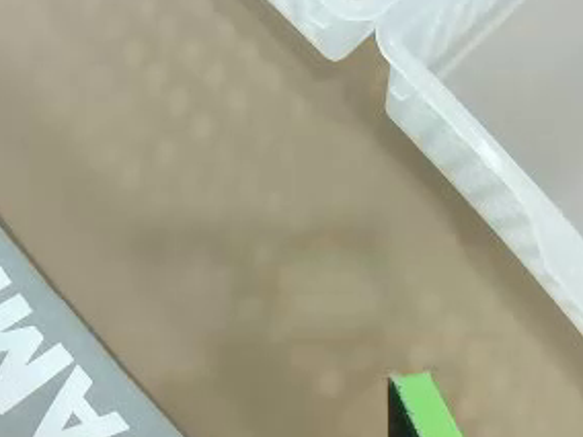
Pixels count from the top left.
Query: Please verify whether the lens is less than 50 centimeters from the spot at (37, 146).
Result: yes
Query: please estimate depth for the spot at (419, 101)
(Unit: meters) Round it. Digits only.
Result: 0.19
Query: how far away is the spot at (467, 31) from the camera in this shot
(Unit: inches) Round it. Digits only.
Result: 10
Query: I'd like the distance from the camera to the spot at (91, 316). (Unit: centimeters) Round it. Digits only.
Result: 24
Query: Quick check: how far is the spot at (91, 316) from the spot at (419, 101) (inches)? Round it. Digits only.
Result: 5
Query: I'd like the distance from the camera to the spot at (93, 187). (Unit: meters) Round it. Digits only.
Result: 0.25
